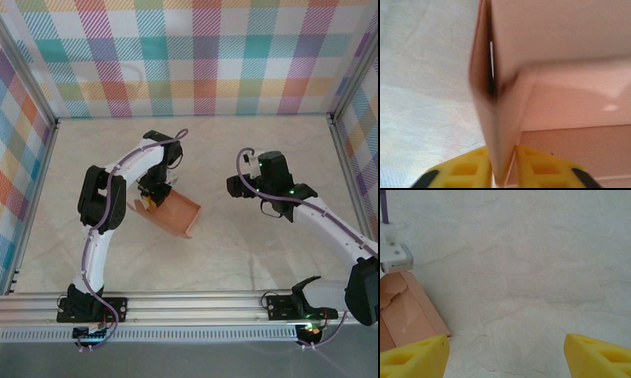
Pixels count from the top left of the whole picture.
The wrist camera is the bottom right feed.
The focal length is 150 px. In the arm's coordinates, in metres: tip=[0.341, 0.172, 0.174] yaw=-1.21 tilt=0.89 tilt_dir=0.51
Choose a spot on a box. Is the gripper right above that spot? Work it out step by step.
Box: at (407, 315)
Spot straight below the gripper: (524, 348)
Gap right in the image ~ -0.215 m
Gap up in the image ~ 0.059 m
Image right, in the arm's axes = (cos(yaw), sin(yaw)) = (cos(-1.21), sin(-1.21)) = (0.353, -0.936)
Image up, in the arm's axes = (-sin(yaw), cos(yaw)) = (0.936, 0.353)
Move = gap right * image right + gap up * image up = -0.215 * (0.353, -0.936) + 0.059 * (0.936, 0.353) = (-0.021, 0.222) m
New position = tip + move = (0.341, 0.172) + (-0.021, 0.222) = (0.320, 0.394) m
Distance to move = sqrt((-0.021)**2 + 0.222**2) = 0.223 m
Lined up (within 0.02 m)? 0.223 >= 0.02, so no
